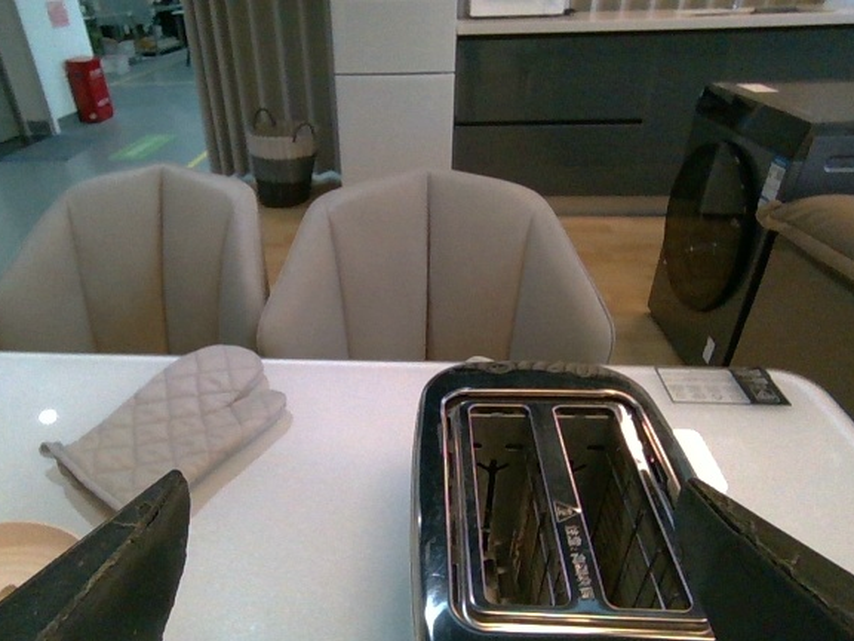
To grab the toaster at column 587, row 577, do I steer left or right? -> right
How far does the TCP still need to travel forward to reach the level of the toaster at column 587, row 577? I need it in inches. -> 4in
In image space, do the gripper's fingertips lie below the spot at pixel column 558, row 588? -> no
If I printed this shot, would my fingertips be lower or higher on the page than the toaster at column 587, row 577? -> higher
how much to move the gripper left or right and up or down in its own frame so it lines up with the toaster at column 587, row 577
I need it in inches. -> right by 3in; down by 6in
